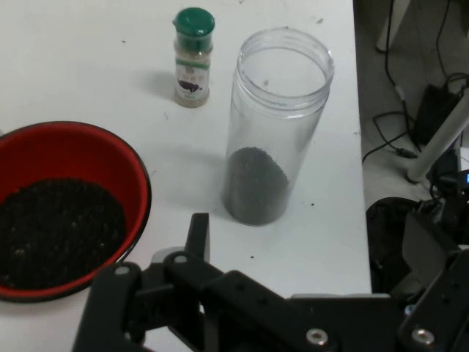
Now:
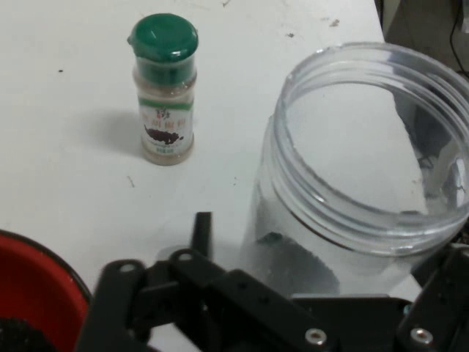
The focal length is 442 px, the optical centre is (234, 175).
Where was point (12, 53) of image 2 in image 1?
[91, 27]
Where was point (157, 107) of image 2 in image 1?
[187, 65]
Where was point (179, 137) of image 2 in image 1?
[199, 88]
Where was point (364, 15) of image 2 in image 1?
[343, 17]
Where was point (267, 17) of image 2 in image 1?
[271, 13]
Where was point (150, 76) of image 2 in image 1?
[184, 44]
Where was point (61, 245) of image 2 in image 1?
hidden
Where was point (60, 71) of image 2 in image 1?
[123, 42]
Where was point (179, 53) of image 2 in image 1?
[202, 31]
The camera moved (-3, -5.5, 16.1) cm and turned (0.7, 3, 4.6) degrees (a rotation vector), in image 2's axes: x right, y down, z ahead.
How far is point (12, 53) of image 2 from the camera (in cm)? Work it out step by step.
Same point in image 1: (91, 27)
Lens distortion: small
With the camera's turn undone = (91, 27) rotated by (-0.7, -3, -4.6) degrees = (54, 43)
Parallax in x = 54 - 12 = 42 px
Pixels from centre = 54 - 234 = -180 px
Depth = (focal length * move right - pixels from centre * move ahead) / parallax = (442 * (-3) - (-180) * 16.1) / 42 = (-1326 - (-2898)) / 42 = 1572 / 42 = 37.4 cm
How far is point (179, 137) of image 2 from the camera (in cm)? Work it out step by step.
Same point in image 1: (199, 88)
Lens distortion: small
With the camera's turn undone = (199, 88) rotated by (-0.7, -3, -4.6) degrees = (169, 97)
Parallax in y = 97 - 137 = -40 px
Pixels from centre = 97 - 175 = -78 px
Depth = (focal length * move down - pixels from centre * move ahead) / parallax = (442 * (-5.5) - (-78) * 16.1) / (-40) = (-2431 - (-1255.8)) / (-40) = -1175.2 / (-40) = 29.4 cm
